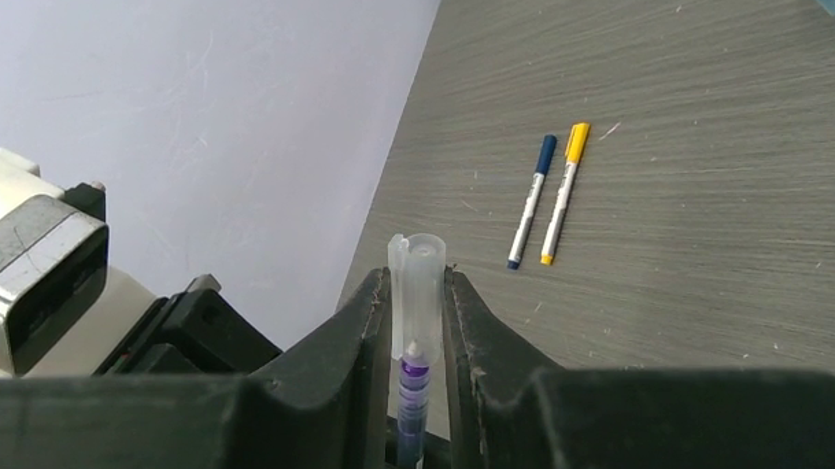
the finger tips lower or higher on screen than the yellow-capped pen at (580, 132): lower
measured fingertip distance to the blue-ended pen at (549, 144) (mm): 425
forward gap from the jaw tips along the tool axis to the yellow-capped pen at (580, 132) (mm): 306
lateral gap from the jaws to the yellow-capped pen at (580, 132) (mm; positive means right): 153
